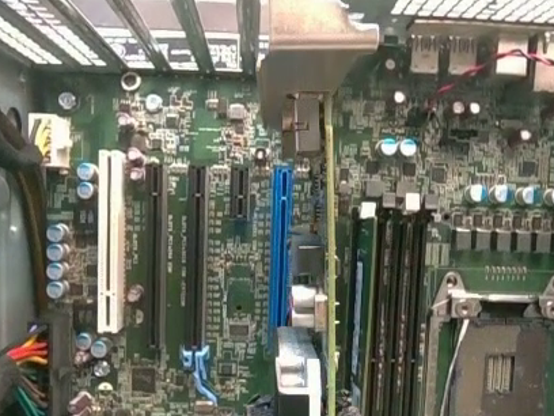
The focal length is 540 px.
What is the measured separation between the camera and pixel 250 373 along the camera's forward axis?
0.27 m

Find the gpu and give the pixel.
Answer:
[302,388]

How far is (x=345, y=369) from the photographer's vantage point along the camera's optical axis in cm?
26.5

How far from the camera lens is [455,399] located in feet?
0.88

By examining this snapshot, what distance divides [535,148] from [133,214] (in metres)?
0.20

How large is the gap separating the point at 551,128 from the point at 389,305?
0.396ft

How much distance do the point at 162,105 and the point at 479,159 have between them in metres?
0.16

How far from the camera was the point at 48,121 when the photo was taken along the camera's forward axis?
23.9 centimetres

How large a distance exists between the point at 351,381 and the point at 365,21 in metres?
0.17

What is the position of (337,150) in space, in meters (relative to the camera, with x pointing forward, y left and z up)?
(0.267, -0.030, 0.028)

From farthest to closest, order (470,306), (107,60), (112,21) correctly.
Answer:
1. (470,306)
2. (107,60)
3. (112,21)

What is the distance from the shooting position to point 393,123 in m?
0.27

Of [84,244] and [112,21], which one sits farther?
[84,244]

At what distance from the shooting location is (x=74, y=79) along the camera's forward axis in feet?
0.86

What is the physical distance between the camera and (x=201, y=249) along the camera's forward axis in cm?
26.0

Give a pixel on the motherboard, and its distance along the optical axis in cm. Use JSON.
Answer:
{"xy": [223, 292], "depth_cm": 26.5}

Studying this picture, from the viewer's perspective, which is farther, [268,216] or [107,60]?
[268,216]

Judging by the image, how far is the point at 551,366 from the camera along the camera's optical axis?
0.888 feet

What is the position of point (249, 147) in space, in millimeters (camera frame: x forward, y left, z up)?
(266, 14, 29)
